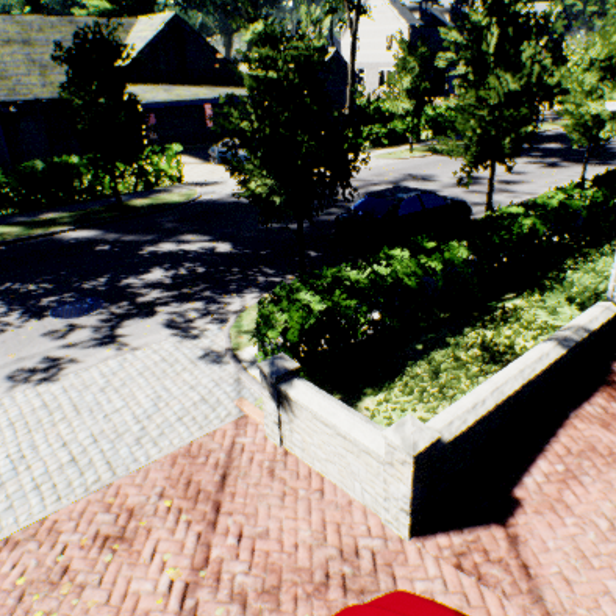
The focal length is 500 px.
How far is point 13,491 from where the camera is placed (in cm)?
745

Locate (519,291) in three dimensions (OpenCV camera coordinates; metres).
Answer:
(4.95, -0.41, 11.33)

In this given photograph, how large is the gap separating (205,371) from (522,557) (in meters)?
6.30

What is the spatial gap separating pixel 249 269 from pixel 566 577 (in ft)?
35.5

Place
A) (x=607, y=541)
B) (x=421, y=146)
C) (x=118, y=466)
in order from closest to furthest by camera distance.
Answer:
1. (x=607, y=541)
2. (x=118, y=466)
3. (x=421, y=146)

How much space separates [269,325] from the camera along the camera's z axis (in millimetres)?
8188

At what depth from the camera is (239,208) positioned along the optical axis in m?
19.5

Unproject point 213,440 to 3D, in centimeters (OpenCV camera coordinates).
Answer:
(-144, 202, 811)

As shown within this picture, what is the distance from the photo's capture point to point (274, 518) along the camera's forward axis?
637cm

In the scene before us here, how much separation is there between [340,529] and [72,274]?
1133 centimetres

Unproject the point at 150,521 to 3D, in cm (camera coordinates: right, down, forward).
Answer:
(-195, 265, 667)

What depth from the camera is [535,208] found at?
12.8 metres

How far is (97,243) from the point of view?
16576 millimetres

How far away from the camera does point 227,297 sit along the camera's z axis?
12576 millimetres

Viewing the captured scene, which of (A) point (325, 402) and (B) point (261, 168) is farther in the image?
(B) point (261, 168)

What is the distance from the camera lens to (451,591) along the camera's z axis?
504 centimetres

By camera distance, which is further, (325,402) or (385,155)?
(385,155)

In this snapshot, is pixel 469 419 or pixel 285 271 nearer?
pixel 469 419

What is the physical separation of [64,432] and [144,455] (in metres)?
1.51

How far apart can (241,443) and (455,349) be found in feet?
13.4

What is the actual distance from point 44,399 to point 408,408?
633 centimetres

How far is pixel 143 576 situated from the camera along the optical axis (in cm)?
590

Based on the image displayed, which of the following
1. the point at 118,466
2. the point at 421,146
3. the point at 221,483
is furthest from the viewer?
the point at 421,146
